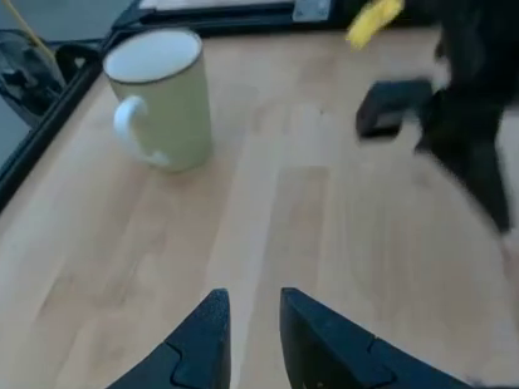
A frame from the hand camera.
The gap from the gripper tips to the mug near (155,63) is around 0.317 m.
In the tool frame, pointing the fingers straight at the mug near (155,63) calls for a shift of 0.064 m to the left and 0.072 m up.
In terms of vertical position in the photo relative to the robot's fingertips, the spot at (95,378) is further down.
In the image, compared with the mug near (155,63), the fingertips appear lower.
